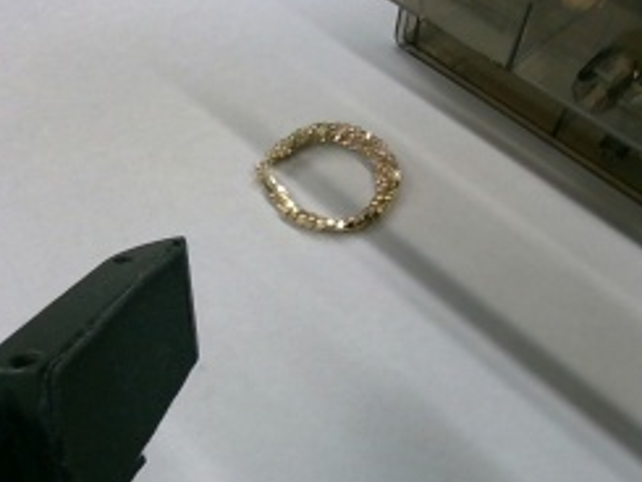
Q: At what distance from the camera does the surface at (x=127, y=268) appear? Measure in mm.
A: 85 mm.
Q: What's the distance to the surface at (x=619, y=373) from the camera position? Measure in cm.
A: 15.8 cm.
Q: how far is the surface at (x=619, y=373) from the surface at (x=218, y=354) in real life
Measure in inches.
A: 4.5 in.
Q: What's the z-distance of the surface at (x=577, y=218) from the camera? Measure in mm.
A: 192 mm.
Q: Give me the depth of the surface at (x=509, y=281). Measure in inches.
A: 6.9 in.
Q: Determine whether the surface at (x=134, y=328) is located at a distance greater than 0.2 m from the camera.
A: No.
